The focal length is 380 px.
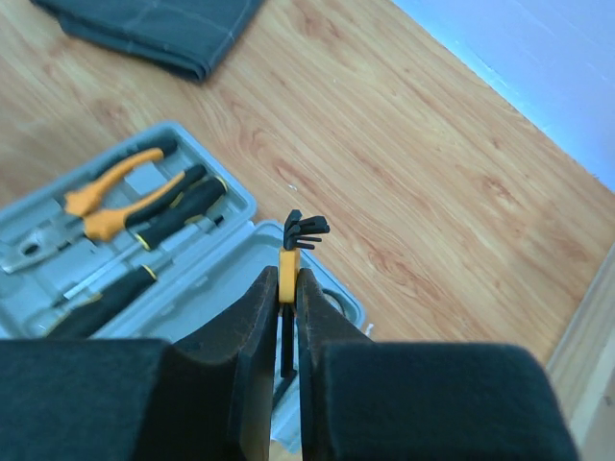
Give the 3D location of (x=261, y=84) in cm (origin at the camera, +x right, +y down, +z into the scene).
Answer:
(-4.7, -15.9, 41.3)

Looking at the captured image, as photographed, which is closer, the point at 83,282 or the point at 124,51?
the point at 83,282

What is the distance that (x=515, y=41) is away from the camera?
493mm

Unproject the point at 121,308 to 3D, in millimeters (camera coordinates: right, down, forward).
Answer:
(-129, 57, 262)

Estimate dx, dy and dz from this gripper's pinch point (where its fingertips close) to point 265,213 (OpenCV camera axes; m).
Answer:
(-0.030, -0.033, 0.200)

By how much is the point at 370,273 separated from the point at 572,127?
0.39 m

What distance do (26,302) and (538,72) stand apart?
2.035 ft

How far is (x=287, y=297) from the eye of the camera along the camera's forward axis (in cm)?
12.3

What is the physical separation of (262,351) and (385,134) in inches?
15.40

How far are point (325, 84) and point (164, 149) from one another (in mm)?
213

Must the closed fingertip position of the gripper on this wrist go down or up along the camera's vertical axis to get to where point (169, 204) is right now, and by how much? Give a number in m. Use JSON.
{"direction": "up", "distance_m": 0.039}

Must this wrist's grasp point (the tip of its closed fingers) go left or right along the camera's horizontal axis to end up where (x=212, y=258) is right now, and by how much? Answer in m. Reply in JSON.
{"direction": "left", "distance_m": 0.066}

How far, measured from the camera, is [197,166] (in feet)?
1.07

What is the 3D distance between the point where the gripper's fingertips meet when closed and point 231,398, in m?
0.10

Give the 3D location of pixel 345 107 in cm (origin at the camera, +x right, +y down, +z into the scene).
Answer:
(4.7, -14.1, 43.3)

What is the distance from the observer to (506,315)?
376 millimetres

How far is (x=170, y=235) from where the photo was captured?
0.974 feet

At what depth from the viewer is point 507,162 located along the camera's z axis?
18.55 inches

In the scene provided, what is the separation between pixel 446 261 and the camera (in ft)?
1.26

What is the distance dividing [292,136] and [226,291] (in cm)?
18.1

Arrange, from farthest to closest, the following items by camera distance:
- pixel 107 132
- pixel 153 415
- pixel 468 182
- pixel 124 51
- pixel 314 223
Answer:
pixel 468 182
pixel 124 51
pixel 107 132
pixel 314 223
pixel 153 415

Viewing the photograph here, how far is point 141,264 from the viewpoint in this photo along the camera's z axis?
286 mm

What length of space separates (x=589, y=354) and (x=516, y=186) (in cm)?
20.7

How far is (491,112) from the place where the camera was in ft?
1.65

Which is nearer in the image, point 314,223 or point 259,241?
point 314,223

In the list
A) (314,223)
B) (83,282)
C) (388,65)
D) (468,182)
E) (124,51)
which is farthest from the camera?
(388,65)
